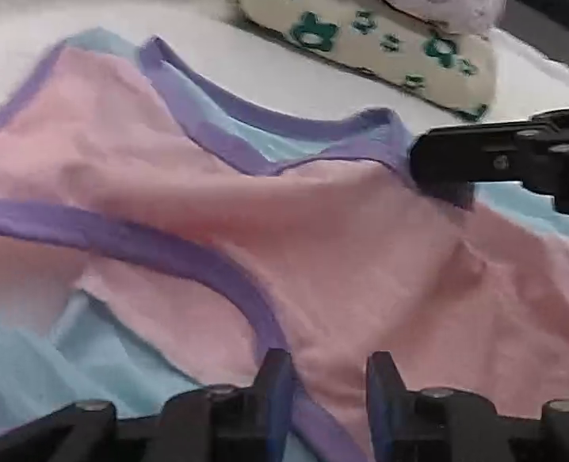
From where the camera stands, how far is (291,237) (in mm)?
206

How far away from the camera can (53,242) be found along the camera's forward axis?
16.9 centimetres

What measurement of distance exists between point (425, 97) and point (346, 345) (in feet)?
0.833

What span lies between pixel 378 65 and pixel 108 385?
0.295m

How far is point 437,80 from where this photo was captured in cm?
37.9

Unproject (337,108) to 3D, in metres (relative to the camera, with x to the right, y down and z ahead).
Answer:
(0.029, -0.069, 0.331)

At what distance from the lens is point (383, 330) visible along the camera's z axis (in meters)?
0.194

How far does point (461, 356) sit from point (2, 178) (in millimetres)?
173

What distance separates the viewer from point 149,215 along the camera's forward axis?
188 mm

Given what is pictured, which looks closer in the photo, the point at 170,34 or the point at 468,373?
the point at 468,373

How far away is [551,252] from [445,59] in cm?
16.3

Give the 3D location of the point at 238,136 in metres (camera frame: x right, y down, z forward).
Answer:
(-0.021, -0.042, 0.260)

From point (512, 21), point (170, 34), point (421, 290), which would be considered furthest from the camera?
point (512, 21)

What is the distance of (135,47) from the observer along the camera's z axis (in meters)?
0.296

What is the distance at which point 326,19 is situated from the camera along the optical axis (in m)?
0.363

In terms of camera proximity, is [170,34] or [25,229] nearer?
[25,229]

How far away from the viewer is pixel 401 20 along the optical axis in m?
0.366

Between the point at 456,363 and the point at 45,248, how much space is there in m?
0.143

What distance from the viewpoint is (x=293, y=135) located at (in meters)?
0.282

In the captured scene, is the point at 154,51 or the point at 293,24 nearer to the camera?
the point at 154,51

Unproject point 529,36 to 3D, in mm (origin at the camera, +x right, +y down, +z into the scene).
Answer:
(349, -282, 768)

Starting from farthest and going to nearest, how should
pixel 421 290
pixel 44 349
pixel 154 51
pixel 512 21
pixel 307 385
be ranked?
pixel 512 21 > pixel 154 51 > pixel 421 290 > pixel 307 385 > pixel 44 349

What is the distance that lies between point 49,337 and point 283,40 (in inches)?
11.20
